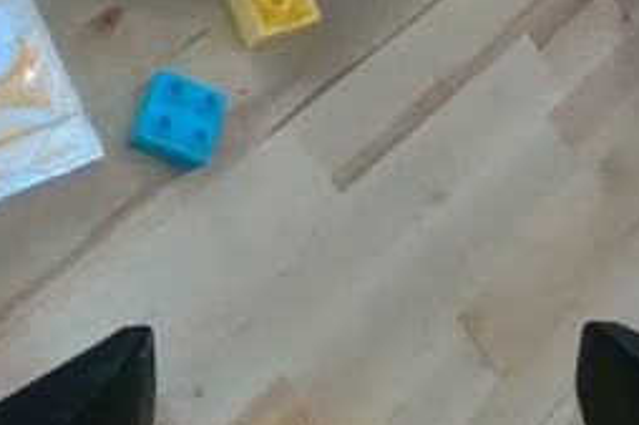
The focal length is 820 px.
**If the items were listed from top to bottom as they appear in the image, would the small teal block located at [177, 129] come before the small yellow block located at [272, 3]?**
No.

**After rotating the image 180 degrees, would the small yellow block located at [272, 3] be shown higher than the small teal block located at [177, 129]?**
No.

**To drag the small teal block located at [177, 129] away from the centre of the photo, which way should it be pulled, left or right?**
Left.

